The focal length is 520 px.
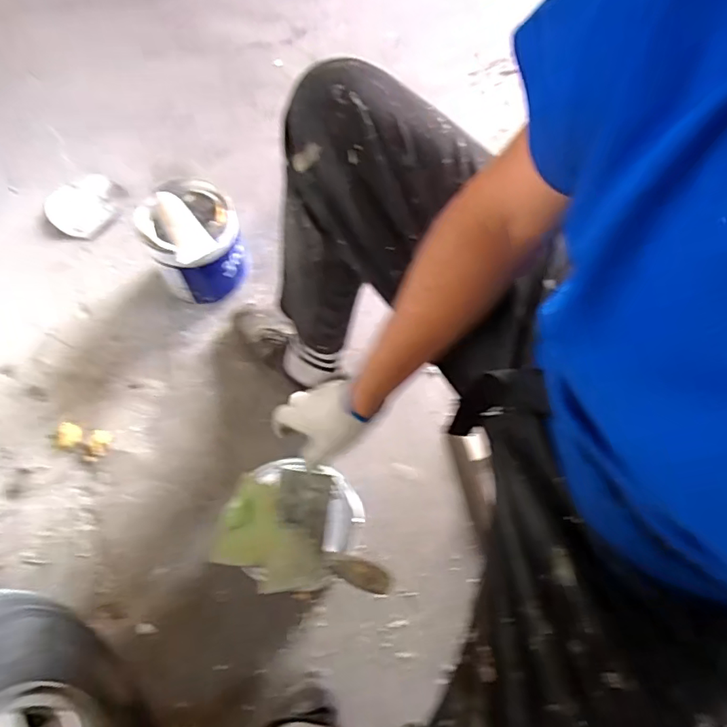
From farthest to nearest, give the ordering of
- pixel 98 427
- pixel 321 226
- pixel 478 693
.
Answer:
pixel 98 427 → pixel 321 226 → pixel 478 693

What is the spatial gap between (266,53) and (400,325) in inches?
41.02

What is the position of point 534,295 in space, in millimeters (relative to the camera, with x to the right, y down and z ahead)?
(151, -60, 461)

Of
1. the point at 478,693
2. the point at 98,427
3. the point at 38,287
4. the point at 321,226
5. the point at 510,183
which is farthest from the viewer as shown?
the point at 38,287

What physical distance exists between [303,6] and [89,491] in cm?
121.5

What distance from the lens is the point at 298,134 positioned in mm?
507

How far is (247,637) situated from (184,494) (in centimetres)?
22.3

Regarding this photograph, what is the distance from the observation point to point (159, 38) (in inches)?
49.78

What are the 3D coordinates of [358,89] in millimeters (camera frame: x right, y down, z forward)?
(-5, -251, 478)

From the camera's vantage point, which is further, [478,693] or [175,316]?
[175,316]

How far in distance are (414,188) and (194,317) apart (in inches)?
21.86

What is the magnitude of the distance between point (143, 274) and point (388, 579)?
2.297 feet

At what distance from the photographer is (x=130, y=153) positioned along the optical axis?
3.564 ft

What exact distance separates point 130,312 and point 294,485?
512 millimetres

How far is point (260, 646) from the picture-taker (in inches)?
27.91

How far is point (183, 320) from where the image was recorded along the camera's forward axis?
913mm

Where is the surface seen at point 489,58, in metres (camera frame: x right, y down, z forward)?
(0.298, -0.721, 1.233)

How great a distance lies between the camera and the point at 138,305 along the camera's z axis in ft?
3.072

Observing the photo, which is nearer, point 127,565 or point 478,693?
point 478,693

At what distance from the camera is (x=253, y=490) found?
630mm

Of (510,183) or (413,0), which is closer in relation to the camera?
(510,183)

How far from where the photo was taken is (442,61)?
1228 mm

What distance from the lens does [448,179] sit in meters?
0.486
